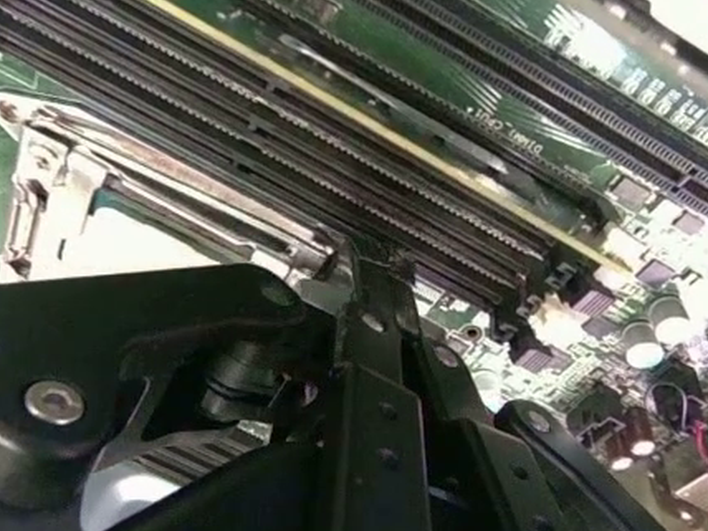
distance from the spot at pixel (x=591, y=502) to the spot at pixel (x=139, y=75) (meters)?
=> 0.121 m
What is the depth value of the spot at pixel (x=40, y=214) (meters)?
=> 0.164 m
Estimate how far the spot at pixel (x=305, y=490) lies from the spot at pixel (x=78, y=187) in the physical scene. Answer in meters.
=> 0.109 m
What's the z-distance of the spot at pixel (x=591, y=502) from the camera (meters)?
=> 0.101 m
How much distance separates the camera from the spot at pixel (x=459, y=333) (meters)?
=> 0.173 m
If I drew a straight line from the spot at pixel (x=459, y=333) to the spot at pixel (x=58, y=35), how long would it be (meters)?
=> 0.117 m
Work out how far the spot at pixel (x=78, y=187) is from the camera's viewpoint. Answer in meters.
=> 0.156 m
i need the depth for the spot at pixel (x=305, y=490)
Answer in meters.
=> 0.077 m
